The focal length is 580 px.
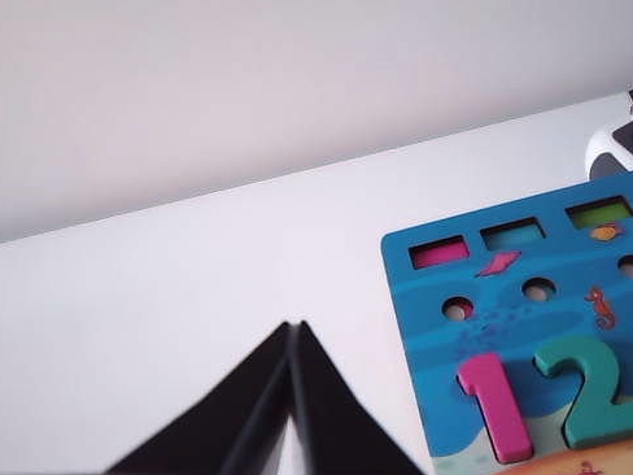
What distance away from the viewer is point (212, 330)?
36.9 cm

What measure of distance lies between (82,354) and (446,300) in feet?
0.846

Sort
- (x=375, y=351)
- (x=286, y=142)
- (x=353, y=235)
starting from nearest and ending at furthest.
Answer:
1. (x=375, y=351)
2. (x=353, y=235)
3. (x=286, y=142)

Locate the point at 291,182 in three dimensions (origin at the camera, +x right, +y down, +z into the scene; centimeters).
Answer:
(-2.3, -5.0, 53.3)

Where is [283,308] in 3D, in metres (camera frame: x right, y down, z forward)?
(-0.021, 0.045, 0.368)

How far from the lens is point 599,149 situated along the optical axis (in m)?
0.325

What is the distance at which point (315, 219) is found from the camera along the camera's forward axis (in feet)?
1.509

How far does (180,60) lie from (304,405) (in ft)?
1.506

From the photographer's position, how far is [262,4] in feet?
1.590

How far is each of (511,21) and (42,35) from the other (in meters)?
0.389

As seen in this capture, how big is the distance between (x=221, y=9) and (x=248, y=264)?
0.704ft

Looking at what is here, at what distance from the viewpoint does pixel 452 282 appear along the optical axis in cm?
25.1

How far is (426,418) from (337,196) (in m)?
0.289

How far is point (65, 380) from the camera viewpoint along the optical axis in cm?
37.1

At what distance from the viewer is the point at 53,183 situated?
0.560 metres

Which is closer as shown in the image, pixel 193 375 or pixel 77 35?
pixel 193 375

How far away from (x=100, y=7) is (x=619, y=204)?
1.352 ft

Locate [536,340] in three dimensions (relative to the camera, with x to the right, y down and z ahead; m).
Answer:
(0.084, 0.039, 0.223)

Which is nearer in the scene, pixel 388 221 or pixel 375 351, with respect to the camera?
pixel 375 351

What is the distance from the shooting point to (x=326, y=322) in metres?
0.345

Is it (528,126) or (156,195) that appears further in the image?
(156,195)

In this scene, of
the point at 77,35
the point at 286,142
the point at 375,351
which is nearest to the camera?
the point at 375,351

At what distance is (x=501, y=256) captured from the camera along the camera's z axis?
0.254 metres
